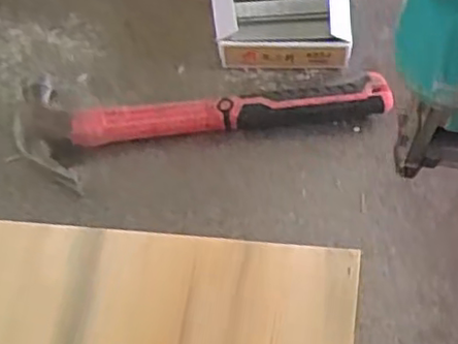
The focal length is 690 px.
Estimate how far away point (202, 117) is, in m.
0.611
